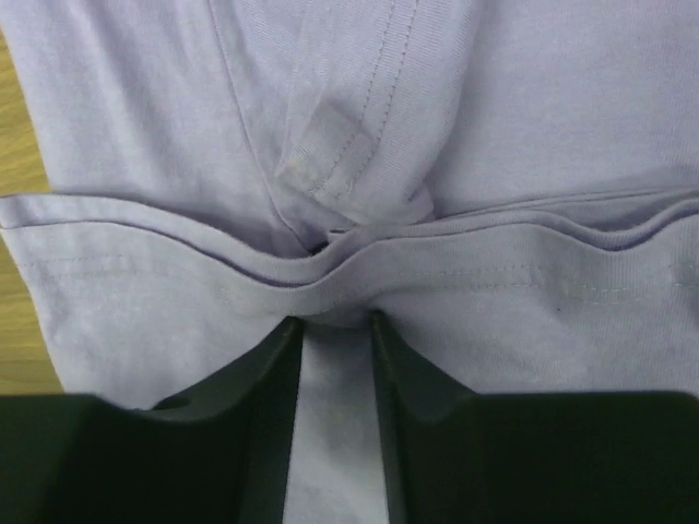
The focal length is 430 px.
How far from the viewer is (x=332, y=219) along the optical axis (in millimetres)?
143

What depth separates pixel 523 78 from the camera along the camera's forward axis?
0.118 meters

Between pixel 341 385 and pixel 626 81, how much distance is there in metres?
0.129

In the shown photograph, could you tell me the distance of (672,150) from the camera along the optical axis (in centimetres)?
11.1

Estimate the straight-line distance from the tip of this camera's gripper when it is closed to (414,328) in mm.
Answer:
27

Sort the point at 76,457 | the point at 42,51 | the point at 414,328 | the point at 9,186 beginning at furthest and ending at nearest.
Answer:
the point at 9,186, the point at 42,51, the point at 414,328, the point at 76,457

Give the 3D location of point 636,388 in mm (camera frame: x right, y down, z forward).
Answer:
(84, 37, 126)

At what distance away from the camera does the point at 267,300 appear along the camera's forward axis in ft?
0.495

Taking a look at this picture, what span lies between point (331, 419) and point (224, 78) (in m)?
0.130

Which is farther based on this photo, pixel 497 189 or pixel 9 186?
pixel 9 186

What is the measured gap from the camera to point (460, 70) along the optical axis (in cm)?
11.5

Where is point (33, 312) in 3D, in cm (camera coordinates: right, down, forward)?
(-16.0, 2.4, 21.2)

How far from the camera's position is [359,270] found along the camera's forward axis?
5.43 inches

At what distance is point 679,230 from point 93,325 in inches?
8.49

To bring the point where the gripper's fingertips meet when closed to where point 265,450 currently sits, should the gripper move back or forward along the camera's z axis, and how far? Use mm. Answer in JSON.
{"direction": "back", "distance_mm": 59}

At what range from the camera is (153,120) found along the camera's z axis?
158mm

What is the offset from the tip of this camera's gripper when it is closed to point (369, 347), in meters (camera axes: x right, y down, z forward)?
(0.012, 0.009, 0.000)

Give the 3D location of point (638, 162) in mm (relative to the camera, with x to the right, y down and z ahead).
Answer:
(77, -28, 115)

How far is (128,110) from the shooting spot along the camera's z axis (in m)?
0.159

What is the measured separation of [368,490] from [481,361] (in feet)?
0.248

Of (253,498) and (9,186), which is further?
(9,186)

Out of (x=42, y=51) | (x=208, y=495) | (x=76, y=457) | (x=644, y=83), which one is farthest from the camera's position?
(x=42, y=51)

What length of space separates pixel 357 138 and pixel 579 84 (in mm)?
62

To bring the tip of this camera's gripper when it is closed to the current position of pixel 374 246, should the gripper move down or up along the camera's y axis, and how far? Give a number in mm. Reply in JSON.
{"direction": "up", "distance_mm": 25}

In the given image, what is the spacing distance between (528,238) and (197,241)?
4.51 inches

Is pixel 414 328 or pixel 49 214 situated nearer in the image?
pixel 414 328

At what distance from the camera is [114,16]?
0.485 ft
